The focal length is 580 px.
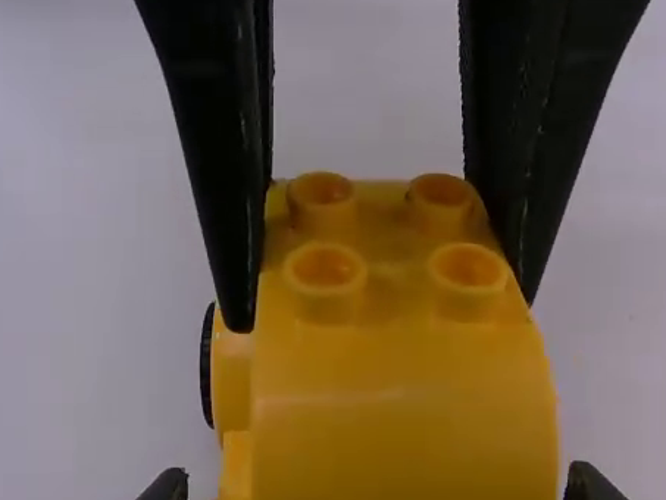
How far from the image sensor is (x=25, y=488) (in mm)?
116

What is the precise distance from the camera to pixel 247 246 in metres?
0.07

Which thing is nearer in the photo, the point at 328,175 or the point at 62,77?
the point at 328,175

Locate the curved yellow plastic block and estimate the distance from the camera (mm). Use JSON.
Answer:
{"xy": [402, 447], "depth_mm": 56}

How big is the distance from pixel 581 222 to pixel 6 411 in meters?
0.16

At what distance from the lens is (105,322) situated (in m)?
0.14

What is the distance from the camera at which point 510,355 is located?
0.195 ft

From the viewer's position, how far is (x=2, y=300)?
5.85 inches

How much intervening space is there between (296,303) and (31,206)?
0.14 m

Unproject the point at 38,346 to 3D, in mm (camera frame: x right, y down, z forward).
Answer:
(-69, 23, 139)

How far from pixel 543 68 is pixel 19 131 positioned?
18.1 centimetres

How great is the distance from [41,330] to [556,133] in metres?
0.13

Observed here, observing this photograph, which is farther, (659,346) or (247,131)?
(659,346)

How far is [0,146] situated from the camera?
191 mm

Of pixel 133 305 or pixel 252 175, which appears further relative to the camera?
pixel 133 305

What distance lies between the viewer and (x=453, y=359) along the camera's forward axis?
2.33 inches

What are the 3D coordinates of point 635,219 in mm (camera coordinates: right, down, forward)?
(93, -9, 171)

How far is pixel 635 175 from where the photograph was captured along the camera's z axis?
18.6 centimetres
